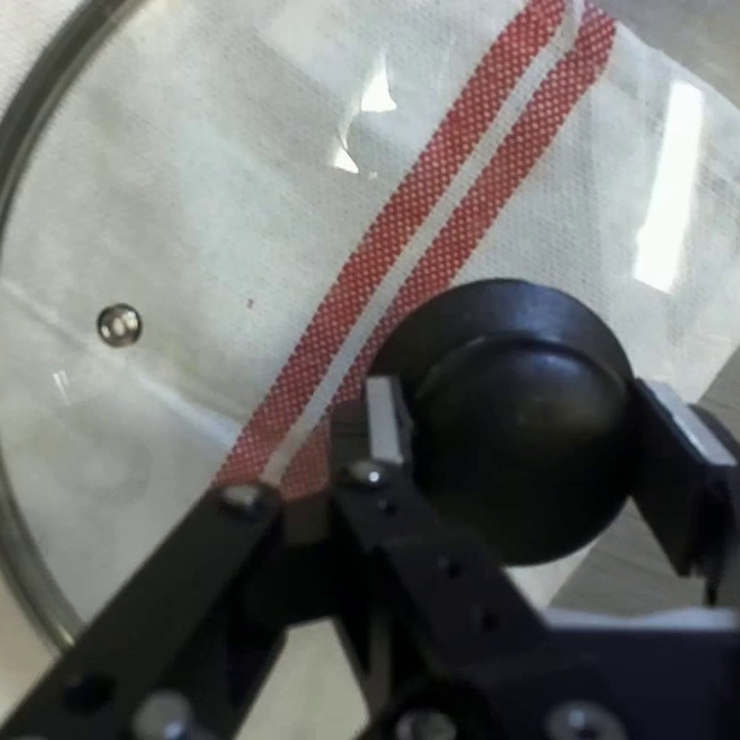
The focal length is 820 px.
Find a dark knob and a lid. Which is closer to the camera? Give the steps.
Dark knob: pixel (506, 359), depth ≈ 15.3 cm
Lid: pixel (338, 125), depth ≈ 19.3 cm
Depths: 15.3 < 19.3
Answer: dark knob
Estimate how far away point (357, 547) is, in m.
0.111
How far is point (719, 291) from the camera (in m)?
0.204
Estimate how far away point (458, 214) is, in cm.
19.8
